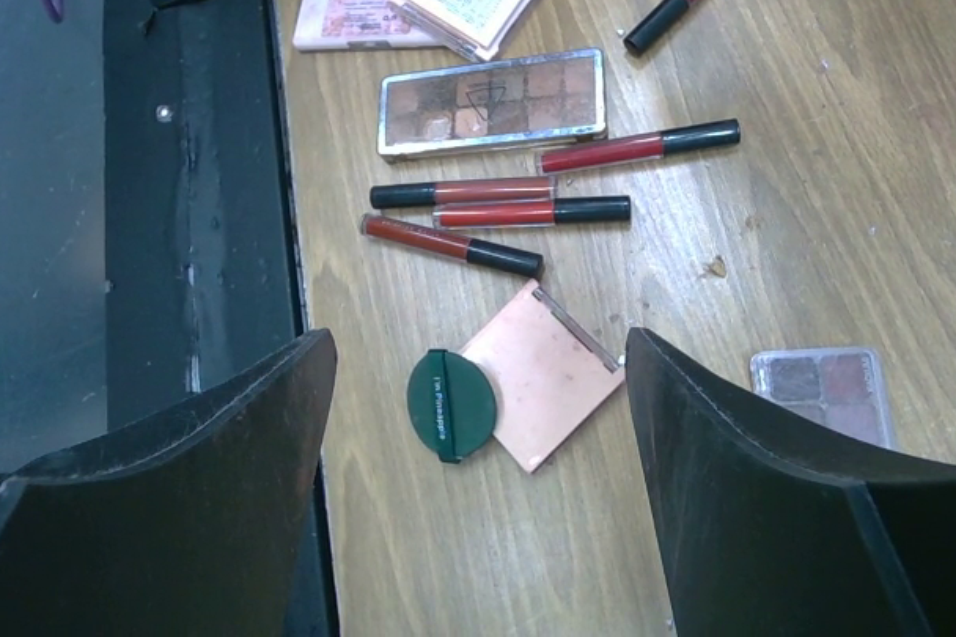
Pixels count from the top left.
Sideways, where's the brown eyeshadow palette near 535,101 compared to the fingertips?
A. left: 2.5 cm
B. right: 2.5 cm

B

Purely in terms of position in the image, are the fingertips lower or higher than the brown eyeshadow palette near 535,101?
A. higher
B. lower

B

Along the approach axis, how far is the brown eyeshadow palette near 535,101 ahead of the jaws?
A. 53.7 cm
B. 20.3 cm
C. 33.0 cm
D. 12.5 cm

B

